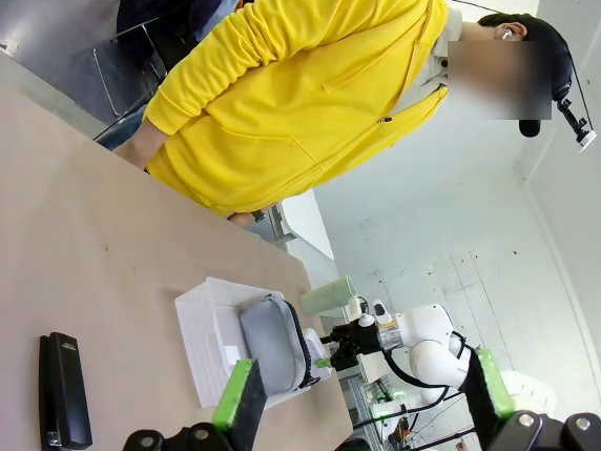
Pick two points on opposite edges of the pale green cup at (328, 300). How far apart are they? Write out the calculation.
Real size ≈ 7.6 cm
Edge pixels: (322, 286), (332, 309)
Apparent size = √((332 − 322)² + (309 − 286)²) = 25 px
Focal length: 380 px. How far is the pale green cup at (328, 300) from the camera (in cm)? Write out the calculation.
Depth = focal length × real size ÷ apparent size = 380 × 7.6 ÷ 25 = 115.5 cm
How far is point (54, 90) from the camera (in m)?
1.26
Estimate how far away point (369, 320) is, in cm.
89.2
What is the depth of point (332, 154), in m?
0.75
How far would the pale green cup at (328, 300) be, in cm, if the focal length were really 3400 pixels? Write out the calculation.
Depth = focal length × real size ÷ apparent size = 3400 × 7.6 ÷ 25 = 1033.6 cm
